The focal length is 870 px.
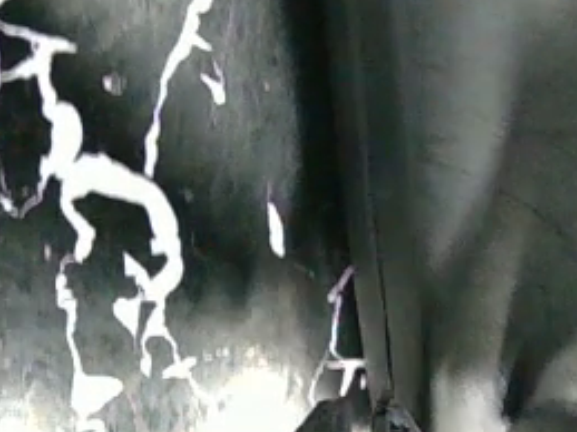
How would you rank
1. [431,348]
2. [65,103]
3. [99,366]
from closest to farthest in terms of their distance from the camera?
[65,103]
[99,366]
[431,348]

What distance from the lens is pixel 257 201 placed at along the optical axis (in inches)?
5.48

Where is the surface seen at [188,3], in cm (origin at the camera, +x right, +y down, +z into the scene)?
(-1.3, -2.7, 11.9)

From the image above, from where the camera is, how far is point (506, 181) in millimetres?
155

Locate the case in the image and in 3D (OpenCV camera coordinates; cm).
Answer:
[546,56], at (4.4, -2.7, 14.8)

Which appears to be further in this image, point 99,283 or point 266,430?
point 266,430

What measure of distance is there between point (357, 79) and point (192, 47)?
26mm

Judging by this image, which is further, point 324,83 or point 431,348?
point 431,348

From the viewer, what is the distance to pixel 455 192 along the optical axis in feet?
0.494

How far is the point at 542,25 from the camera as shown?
0.144m

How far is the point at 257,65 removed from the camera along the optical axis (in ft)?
0.419

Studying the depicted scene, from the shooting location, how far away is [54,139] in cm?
11.9

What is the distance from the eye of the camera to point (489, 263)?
0.159 m

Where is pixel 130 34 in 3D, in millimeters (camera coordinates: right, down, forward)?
(-20, -23, 117)

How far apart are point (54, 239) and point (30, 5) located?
0.033 m

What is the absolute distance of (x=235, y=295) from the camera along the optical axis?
0.479 ft

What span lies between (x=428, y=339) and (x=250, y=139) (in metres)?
0.055

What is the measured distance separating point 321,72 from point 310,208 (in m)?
0.023
